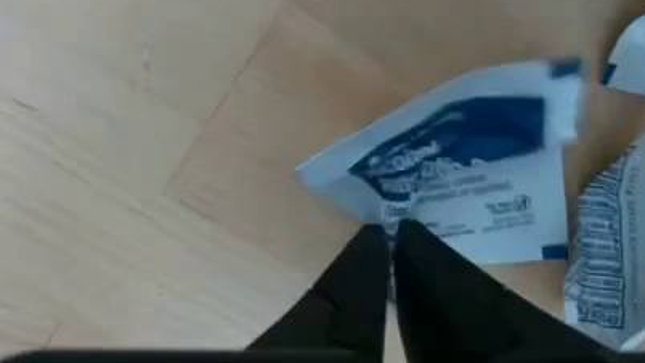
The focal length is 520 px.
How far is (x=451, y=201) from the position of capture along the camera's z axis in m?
0.100

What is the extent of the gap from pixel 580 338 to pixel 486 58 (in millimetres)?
47

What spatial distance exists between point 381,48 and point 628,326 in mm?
71

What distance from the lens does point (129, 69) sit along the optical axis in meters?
0.092

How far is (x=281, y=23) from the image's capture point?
0.086 m

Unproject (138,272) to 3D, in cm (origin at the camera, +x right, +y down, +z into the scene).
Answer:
(-3.9, 1.9, 11.2)

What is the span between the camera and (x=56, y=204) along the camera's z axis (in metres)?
0.105

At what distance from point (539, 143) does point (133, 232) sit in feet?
0.266

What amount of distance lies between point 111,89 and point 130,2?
0.016m

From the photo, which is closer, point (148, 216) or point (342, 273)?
point (342, 273)

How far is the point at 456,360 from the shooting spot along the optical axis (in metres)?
0.067

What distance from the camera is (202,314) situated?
0.116 meters

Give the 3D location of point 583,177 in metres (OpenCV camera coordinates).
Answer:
(0.049, -0.001, 0.096)

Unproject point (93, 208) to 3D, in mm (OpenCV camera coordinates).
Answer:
(-46, 5, 105)

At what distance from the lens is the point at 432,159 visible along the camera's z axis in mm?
96

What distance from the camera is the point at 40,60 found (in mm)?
92

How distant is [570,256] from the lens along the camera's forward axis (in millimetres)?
103

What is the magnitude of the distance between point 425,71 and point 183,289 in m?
0.068

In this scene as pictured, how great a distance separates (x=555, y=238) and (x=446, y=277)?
37mm

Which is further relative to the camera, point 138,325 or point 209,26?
point 138,325

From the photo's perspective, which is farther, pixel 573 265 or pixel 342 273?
pixel 573 265
